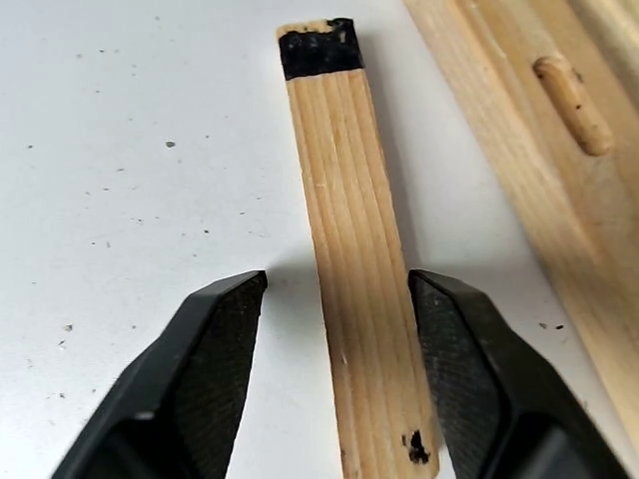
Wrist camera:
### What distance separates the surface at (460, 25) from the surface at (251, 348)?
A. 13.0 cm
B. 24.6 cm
A.

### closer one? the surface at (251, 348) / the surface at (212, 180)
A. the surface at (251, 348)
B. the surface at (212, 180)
A.

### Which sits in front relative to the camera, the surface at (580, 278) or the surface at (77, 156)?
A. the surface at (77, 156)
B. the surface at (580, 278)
B.

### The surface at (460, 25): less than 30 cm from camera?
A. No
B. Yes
B.

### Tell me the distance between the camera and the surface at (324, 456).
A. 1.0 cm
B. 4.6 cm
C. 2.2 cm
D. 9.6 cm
D.

